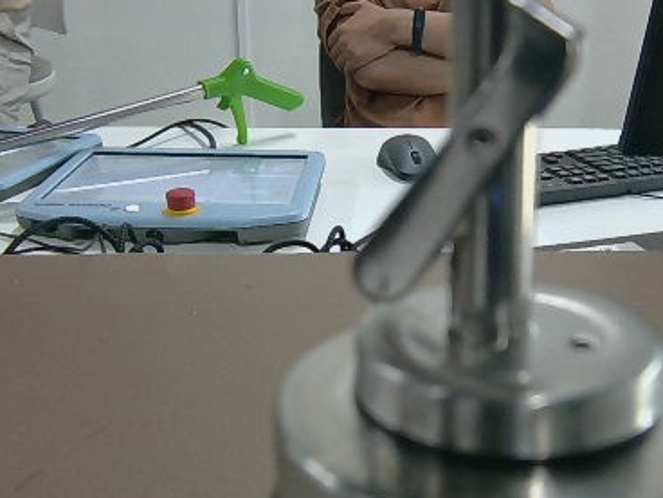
I'd like to know which is nearer the camera: the point at column 155, row 396 or the point at column 377, row 428.
The point at column 377, row 428

I want to know how far the point at column 179, row 352 is from the camera. Use centimetres.
46.3 centimetres

Range to the point at column 78, row 222 in centimetres?
84.1 centimetres

Give me the depth of the point at column 573, row 291. Use centimetres.
53.0 centimetres

What's the depth to the point at column 195, row 20 in centimetres?
240.1 centimetres

